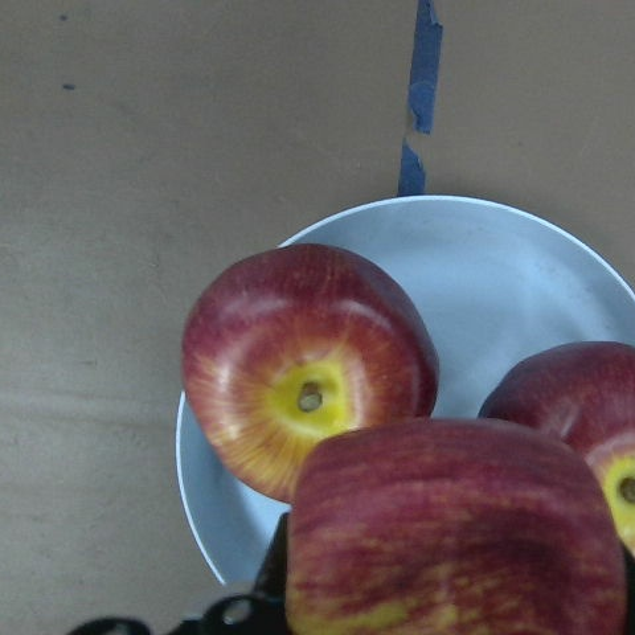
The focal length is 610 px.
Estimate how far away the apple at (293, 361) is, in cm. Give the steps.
Actual size ~ 6.9 cm
Endpoints: (199, 421), (404, 293)
Size in the image = sqrt((404 - 199)**2 + (421 - 293)**2) = 242 px
Distance = focal length * actual size / size in the image = 610 * 6.9 / 242 = 17.4 cm
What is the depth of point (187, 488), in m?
0.221
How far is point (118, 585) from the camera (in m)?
0.245
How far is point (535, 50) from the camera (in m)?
0.225
